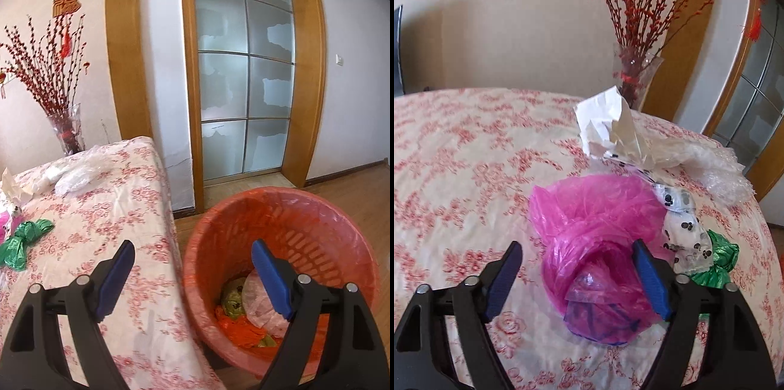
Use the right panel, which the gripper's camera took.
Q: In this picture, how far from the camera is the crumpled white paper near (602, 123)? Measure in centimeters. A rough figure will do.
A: Approximately 18 centimeters.
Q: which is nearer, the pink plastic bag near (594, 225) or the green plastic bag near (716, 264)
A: The pink plastic bag, it seems.
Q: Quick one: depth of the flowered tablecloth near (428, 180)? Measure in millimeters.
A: The flowered tablecloth near (428, 180) sits about 148 millimeters away.
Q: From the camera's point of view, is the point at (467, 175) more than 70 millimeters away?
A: yes
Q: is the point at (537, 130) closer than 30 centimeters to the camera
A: yes
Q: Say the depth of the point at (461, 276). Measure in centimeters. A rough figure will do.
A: Its depth is about 10 centimeters.
